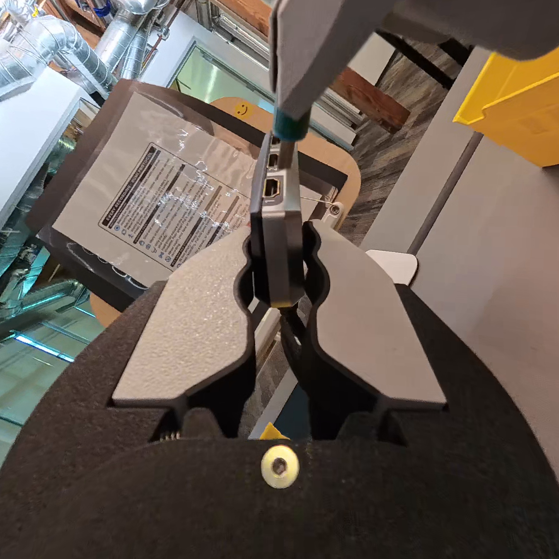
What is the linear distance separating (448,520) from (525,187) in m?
0.368

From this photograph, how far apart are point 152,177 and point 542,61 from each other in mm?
445

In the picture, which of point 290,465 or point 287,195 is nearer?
point 290,465

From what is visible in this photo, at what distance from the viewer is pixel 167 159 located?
15.33 inches

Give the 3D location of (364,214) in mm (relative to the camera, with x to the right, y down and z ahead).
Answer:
(725, -568, 2591)

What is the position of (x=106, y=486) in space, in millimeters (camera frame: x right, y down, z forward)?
(-26, 31, 51)

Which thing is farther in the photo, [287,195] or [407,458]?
[287,195]

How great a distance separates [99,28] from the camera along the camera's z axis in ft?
10.639

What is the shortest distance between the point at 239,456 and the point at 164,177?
0.398 metres

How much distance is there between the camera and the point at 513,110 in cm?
23.8

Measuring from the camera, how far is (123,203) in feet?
1.290

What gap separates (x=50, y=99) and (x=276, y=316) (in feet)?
9.662

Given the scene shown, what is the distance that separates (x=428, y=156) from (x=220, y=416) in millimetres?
579

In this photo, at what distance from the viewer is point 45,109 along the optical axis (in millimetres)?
2270

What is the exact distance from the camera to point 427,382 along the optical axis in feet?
0.226

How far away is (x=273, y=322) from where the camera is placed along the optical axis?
356 mm

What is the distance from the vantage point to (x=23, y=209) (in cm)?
306.6

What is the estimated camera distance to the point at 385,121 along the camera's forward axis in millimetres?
2779

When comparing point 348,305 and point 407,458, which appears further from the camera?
point 348,305

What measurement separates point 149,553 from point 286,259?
0.075 metres

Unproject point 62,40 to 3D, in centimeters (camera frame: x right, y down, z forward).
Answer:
(-157.0, -173.9, 210.4)
